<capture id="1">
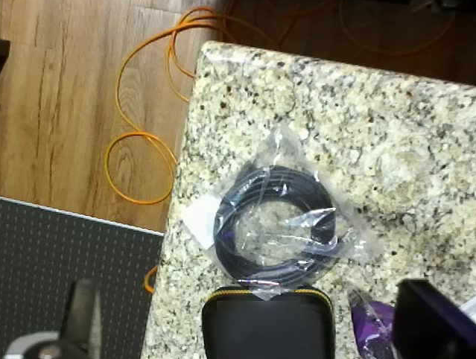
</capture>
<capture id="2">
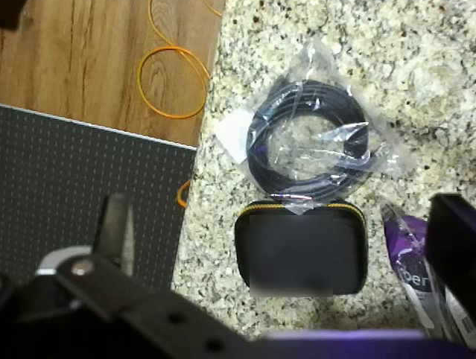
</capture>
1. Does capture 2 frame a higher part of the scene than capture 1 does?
no
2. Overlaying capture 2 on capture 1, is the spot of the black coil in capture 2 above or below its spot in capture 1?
above
